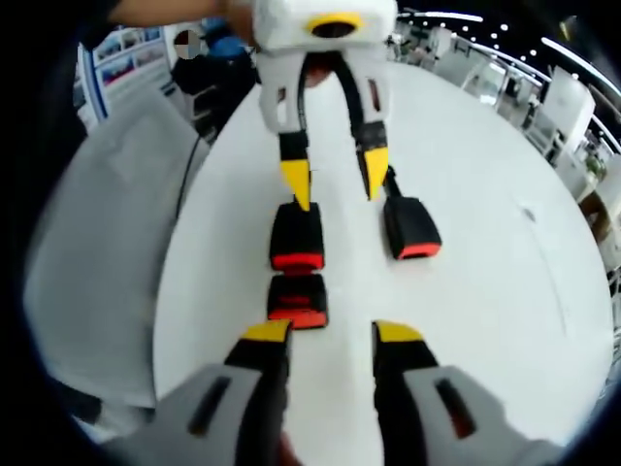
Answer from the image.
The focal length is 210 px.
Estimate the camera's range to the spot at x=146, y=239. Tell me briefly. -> About 20.2 cm from the camera.
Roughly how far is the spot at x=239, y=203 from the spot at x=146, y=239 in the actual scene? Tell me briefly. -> 14.5 cm or so.
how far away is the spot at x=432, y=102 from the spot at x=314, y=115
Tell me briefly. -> About 46.9 cm, straight-line.
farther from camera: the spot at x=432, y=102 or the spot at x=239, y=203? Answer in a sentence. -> It would be the spot at x=432, y=102.
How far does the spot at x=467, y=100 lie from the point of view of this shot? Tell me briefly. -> About 67.9 cm.
